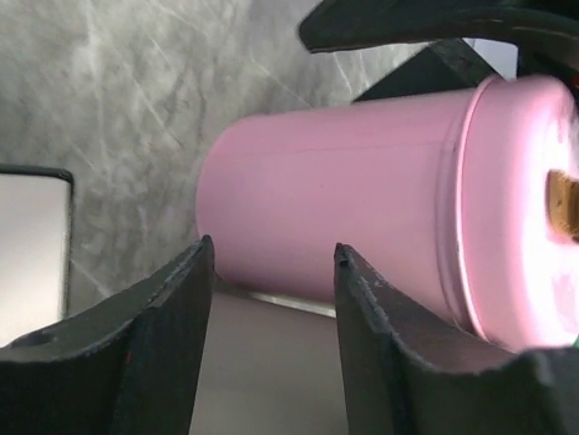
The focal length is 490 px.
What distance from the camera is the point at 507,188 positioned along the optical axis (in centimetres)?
14.8

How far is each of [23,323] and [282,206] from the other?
0.108m

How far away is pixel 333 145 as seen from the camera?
0.197m

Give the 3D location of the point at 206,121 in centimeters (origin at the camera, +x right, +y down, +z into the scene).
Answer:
(-4.4, -5.1, 25.7)

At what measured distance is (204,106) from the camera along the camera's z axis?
0.256m

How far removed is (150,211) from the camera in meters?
0.236

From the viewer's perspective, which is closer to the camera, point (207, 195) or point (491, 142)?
point (491, 142)

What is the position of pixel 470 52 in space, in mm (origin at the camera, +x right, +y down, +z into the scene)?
(101, -92, 266)

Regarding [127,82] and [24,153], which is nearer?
[24,153]

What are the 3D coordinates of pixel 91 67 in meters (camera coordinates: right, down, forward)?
(-0.087, -0.065, 0.210)

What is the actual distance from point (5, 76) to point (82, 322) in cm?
14.4

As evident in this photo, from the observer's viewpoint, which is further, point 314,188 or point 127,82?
point 127,82

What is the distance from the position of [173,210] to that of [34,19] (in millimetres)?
103

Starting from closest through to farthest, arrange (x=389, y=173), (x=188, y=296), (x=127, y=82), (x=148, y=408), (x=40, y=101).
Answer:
(x=148, y=408) → (x=188, y=296) → (x=389, y=173) → (x=40, y=101) → (x=127, y=82)

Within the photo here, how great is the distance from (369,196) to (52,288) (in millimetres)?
123

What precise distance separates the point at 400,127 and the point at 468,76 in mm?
106

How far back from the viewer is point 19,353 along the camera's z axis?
6.6 centimetres

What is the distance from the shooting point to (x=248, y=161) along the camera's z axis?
22.4 cm

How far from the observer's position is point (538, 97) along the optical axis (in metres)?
0.161

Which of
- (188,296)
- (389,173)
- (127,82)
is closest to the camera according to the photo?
(188,296)

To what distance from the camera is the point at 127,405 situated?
3.05 inches

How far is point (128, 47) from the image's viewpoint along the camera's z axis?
22.2cm

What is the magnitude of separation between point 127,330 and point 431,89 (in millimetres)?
231
